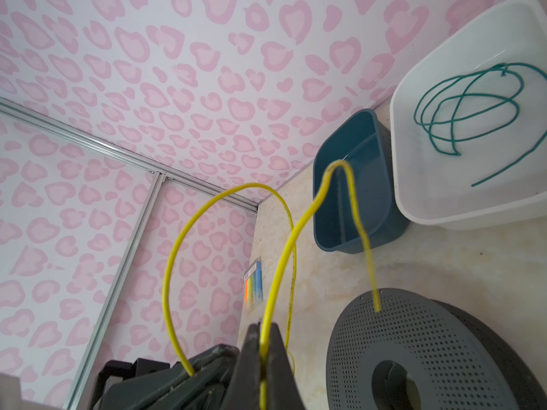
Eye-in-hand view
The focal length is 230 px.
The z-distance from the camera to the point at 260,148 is 0.707 meters.
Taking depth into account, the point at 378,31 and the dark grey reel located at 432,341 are 0.449 meters apart.
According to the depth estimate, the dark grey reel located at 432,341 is 0.230 meters from the camera.
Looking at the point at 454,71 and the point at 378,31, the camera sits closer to the point at 454,71.
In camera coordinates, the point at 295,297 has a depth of 0.543 meters.
